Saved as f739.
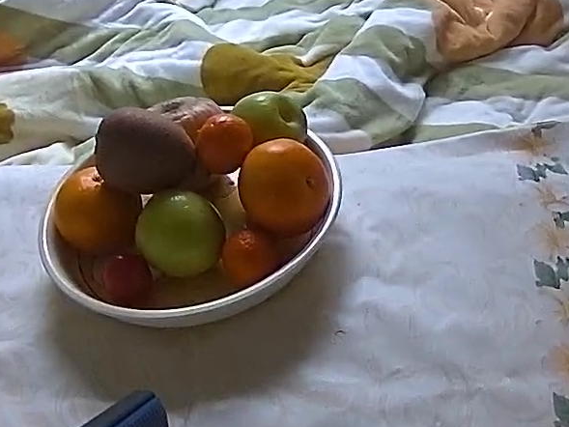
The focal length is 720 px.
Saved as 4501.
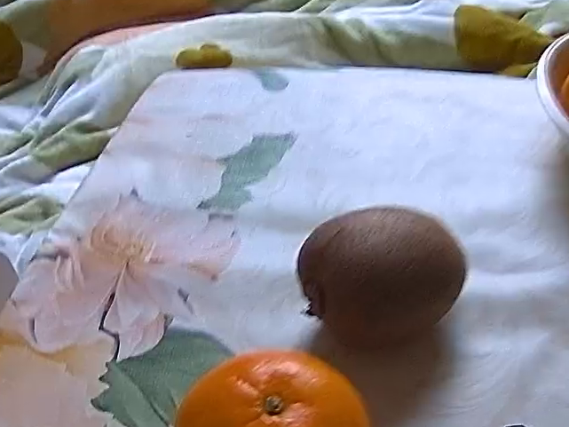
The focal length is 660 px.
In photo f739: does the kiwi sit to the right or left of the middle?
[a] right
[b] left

[b]

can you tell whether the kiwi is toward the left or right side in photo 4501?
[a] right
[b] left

[a]

